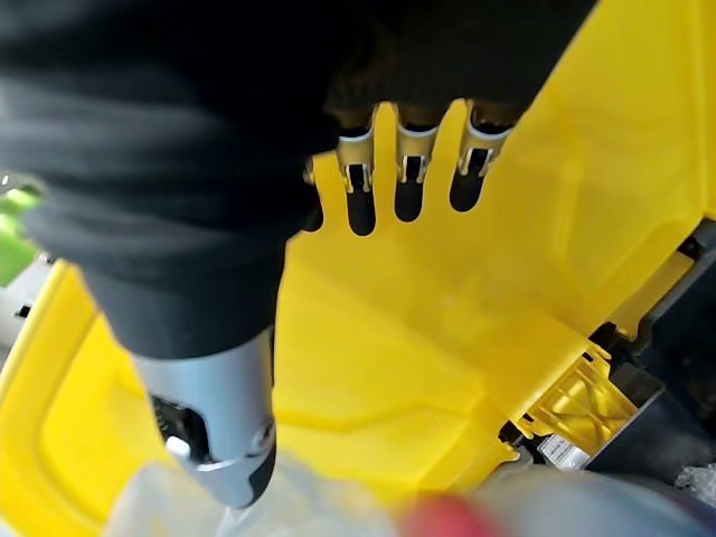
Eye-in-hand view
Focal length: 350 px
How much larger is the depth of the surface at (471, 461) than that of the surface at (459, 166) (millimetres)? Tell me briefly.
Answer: Approximately 127 mm.
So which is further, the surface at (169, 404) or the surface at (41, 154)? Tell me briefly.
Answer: The surface at (169, 404) sits farther back.
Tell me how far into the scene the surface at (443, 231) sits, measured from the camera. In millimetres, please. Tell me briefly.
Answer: About 229 mm from the camera.
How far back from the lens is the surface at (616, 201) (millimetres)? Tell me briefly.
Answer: It's roughly 252 mm from the lens.
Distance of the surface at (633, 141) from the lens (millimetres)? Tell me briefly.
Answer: 237 mm, roughly.
